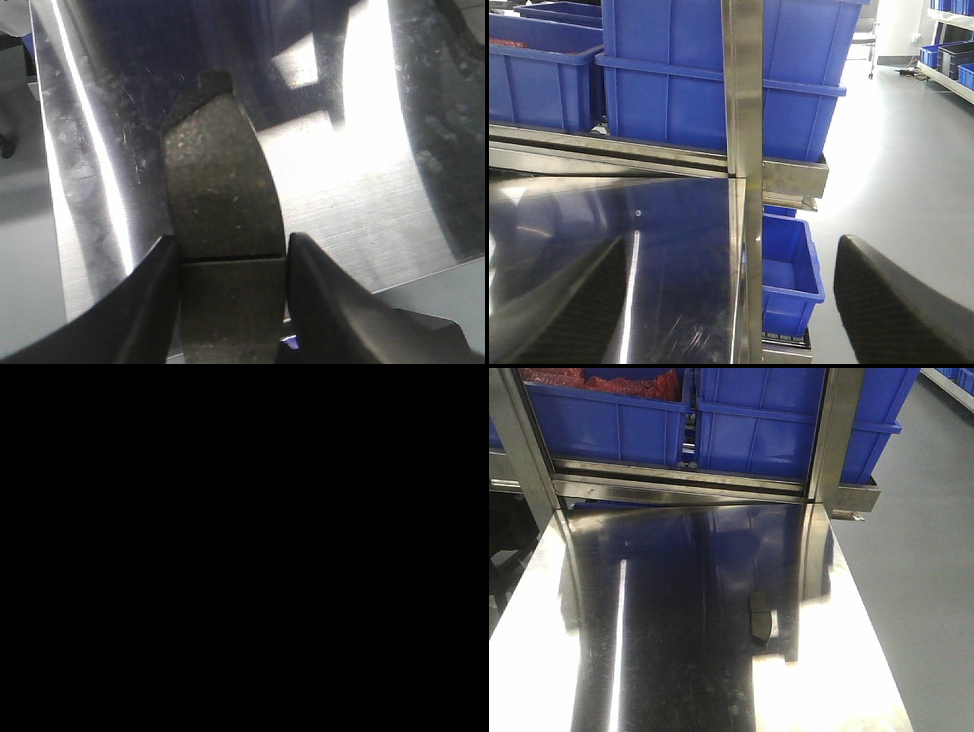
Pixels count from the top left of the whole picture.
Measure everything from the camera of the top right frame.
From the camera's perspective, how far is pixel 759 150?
2.252 feet

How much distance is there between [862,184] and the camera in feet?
8.236

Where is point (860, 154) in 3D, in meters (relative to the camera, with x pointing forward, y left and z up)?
(2.915, -0.999, 0.118)

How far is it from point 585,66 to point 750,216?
1.429ft

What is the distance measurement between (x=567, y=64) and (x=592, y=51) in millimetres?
62

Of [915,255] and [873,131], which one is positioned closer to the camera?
[915,255]

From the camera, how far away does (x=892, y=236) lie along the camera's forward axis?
200.4 centimetres

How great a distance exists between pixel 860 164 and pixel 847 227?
0.839m

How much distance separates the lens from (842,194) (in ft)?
7.838

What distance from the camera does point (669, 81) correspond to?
731mm

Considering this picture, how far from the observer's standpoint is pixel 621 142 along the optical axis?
0.758 m

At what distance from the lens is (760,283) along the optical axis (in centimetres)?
80.9

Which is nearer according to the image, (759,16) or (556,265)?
(556,265)

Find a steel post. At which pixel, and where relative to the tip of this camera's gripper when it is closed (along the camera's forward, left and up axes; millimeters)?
[742,91], offset (514, -21, 162)

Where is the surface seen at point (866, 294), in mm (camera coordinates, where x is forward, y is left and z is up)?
(97, -35, -32)

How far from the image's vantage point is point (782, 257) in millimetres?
1474

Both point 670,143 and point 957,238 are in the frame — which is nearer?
point 670,143

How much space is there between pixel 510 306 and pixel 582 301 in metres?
0.015
